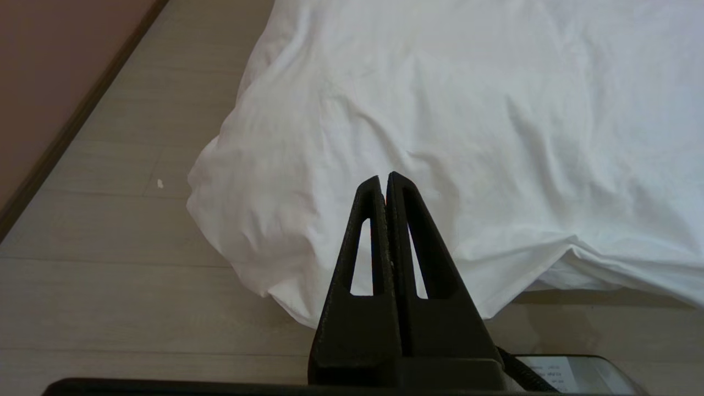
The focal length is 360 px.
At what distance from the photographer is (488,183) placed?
0.376 meters

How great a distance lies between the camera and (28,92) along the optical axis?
3.053ft

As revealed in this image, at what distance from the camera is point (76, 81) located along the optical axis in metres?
1.095

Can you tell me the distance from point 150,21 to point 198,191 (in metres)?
1.380

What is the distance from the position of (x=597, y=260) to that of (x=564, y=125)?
14.6 cm

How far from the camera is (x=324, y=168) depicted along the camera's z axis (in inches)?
14.54

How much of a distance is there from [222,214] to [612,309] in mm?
982

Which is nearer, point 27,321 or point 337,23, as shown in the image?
point 337,23

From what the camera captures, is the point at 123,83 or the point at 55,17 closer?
the point at 55,17

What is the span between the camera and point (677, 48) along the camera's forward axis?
46.1 centimetres

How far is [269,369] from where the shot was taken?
2.453ft

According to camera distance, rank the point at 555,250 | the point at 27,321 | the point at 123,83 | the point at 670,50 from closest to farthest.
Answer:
the point at 555,250 → the point at 670,50 → the point at 27,321 → the point at 123,83

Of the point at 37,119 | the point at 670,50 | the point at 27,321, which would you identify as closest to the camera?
the point at 670,50

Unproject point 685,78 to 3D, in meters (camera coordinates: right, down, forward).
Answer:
(0.402, -0.149, 0.427)

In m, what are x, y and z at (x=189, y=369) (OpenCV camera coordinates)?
(-0.333, 0.343, 0.730)

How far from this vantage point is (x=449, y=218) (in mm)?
375

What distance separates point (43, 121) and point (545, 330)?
1.428 meters

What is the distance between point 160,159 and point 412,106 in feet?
3.088

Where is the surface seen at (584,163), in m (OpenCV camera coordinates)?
(0.245, -0.041, 0.375)

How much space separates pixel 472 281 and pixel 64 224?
3.312 ft

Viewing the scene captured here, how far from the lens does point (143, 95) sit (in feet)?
4.098

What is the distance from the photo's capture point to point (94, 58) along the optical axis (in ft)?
3.838

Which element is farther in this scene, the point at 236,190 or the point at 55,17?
the point at 55,17
